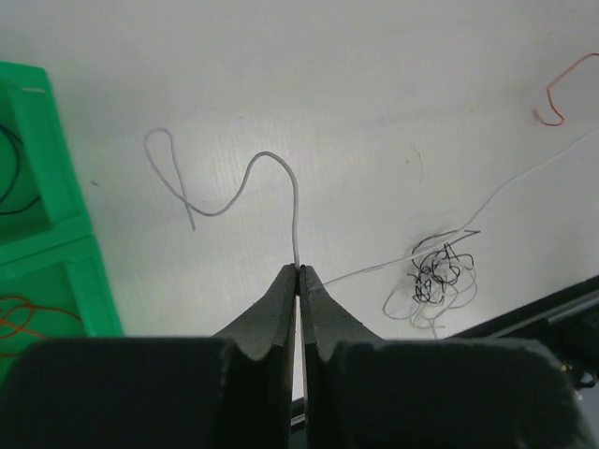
Query: Tell me if point <420, 244> is nearer to the camera than 340 millimeters. True or false?
Result: false
Query: closer to camera: point <314, 300> or point <585, 196>?
Result: point <314, 300>
Query: is point <429, 20> closer than 150 millimeters to the camera
True or false?
Result: false
Query: Pick the farther one: point <253, 333> or point <230, 164>.
Result: point <230, 164>
Query: Tell me the distance from the camera to point <386, 59>. Give it in millimeters.
Result: 364 millimeters
